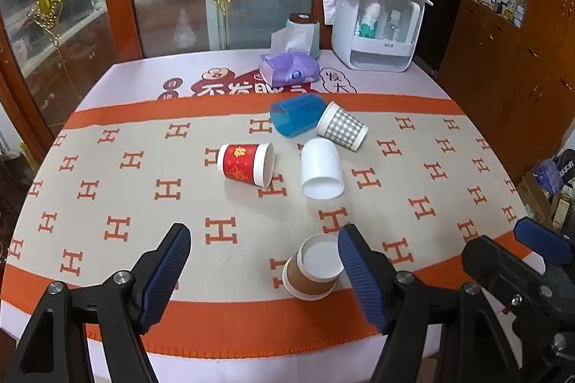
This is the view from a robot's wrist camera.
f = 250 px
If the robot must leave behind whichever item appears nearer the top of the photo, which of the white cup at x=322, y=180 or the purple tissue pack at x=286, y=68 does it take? the white cup
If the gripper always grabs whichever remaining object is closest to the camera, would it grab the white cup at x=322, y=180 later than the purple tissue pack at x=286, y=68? no
